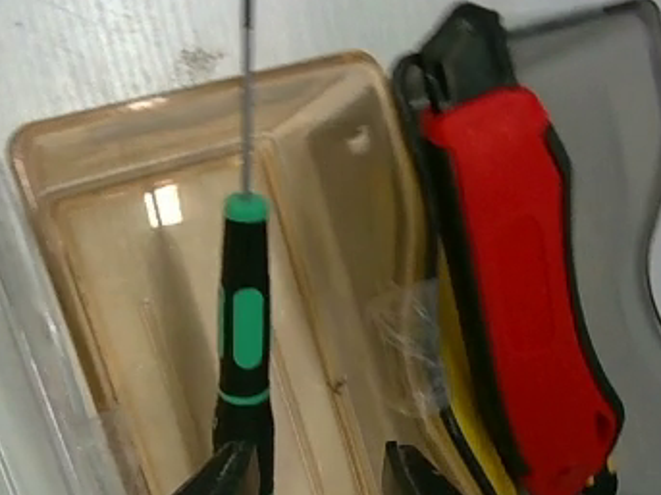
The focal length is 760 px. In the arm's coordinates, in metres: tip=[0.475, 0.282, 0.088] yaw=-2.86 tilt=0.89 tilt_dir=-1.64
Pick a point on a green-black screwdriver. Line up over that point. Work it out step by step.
Green-black screwdriver: at (241, 328)
Going straight down, the gripper lands at: (217, 415)
Gap right in the image: about -0.012 m, after correcting for the viewing angle (in raw pixels, the point is right of the landing spot)
Gap up in the image: about 0.026 m
Image right, in the arm's axes = (cos(yaw), sin(yaw)) = (cos(-2.86), sin(-2.86)) = (-0.961, -0.278)
Image up, in the arm's axes = (-sin(yaw), cos(yaw)) = (0.278, -0.961)
Move = gap right * image right + gap up * image up = -0.012 * (-0.961, -0.278) + 0.026 * (0.278, -0.961) = (0.019, -0.022) m
Goal = tip + move = (0.475, 0.282) + (0.019, -0.022) = (0.494, 0.260) m
Length of the move = sqrt(0.019^2 + (-0.022)^2) = 0.029 m
Lined up already (within 0.02 m)? 0.029 >= 0.02, so no
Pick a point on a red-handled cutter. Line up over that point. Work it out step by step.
Red-handled cutter: at (527, 260)
Going straight down, the gripper lands at: (217, 415)
Gap right in the image: about 0.064 m
Gap up in the image: about 0.042 m
Image right, in the arm's axes = (cos(yaw), sin(yaw)) = (cos(-2.86), sin(-2.86)) = (-0.961, -0.278)
Image up, in the arm's axes = (-sin(yaw), cos(yaw)) = (0.278, -0.961)
Move = gap right * image right + gap up * image up = 0.064 * (-0.961, -0.278) + 0.042 * (0.278, -0.961) = (-0.050, -0.058) m
Goal = tip + move = (0.475, 0.282) + (-0.050, -0.058) = (0.425, 0.224) m
Length of the move = sqrt((-0.050)^2 + (-0.058)^2) = 0.077 m
Lined up already (within 0.02 m)? 0.077 >= 0.02, so no
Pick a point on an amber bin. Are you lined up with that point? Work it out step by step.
Amber bin: at (343, 164)
Going straight down, the gripper lands at: (217, 415)
Gap right in the image: about 0.021 m
Gap up in the image: about 0.066 m
Image right, in the arm's axes = (cos(yaw), sin(yaw)) = (cos(-2.86), sin(-2.86)) = (-0.961, -0.278)
Image up, in the arm's axes = (-sin(yaw), cos(yaw)) = (0.278, -0.961)
Move = gap right * image right + gap up * image up = 0.021 * (-0.961, -0.278) + 0.066 * (0.278, -0.961) = (-0.002, -0.069) m
Goal = tip + move = (0.475, 0.282) + (-0.002, -0.069) = (0.473, 0.213) m
Length of the move = sqrt((-0.002)^2 + (-0.069)^2) = 0.069 m
Lined up (within 0.02 m)? 0.069 >= 0.02, so no
